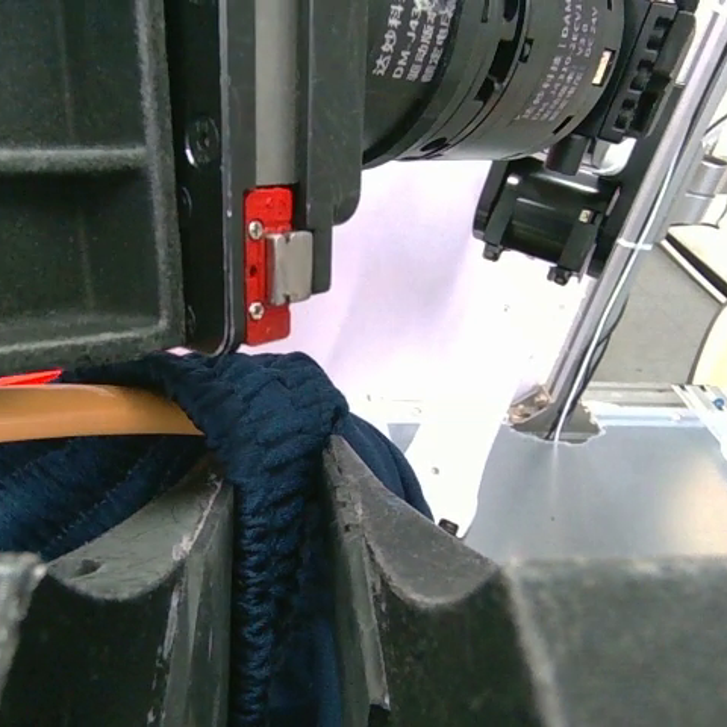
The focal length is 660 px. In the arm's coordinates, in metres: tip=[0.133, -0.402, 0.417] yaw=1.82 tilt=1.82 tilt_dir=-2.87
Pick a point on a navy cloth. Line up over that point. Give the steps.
Navy cloth: pixel (24, 496)
Spot straight below the gripper: (282, 447)
Error right in the image: about -0.051 m
Error up in the image: about -0.020 m
Image right, in the arm's axes = (cos(yaw), sin(yaw)) = (cos(1.82), sin(1.82)) = (-0.247, 0.969)
Image up, in the arm's axes = (-sin(yaw), cos(yaw)) = (-0.969, -0.247)
Move = error right * image right + error up * image up = -0.051 * (-0.247, 0.969) + (-0.020) * (-0.969, -0.247) = (0.032, -0.044) m
New position = tip + move = (0.133, -0.402) + (0.032, -0.044) = (0.165, -0.446) m
Length of the move = sqrt(0.032^2 + (-0.044)^2) = 0.054 m
Lined up already (within 0.02 m)? 0.054 >= 0.02, so no
